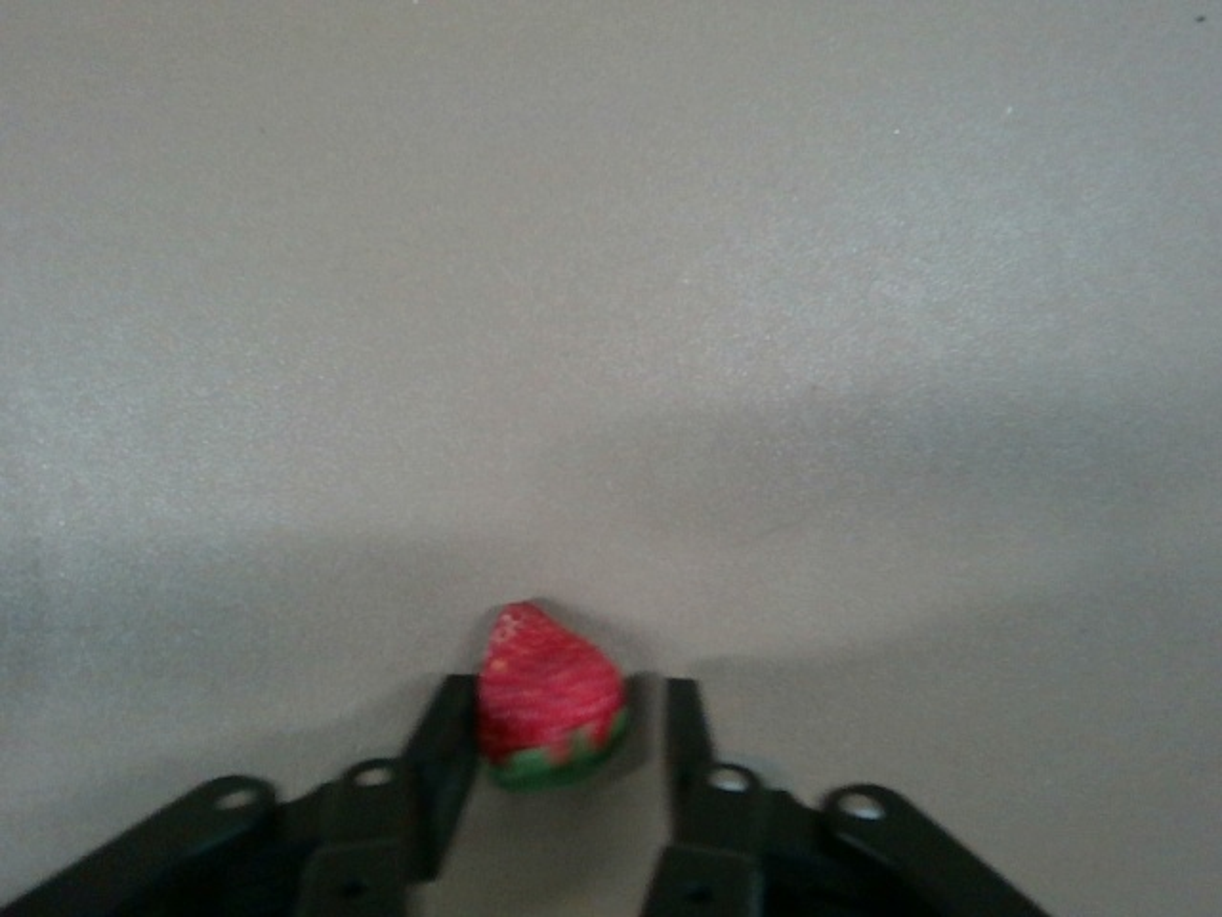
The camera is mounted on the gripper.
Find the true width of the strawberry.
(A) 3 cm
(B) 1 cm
(A)
